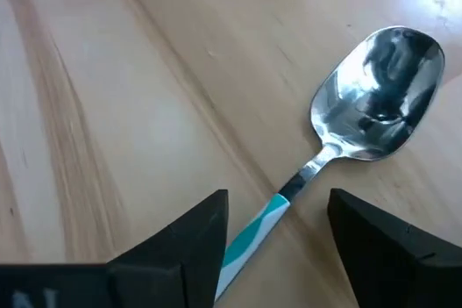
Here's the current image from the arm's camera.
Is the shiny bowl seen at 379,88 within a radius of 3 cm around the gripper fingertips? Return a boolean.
False

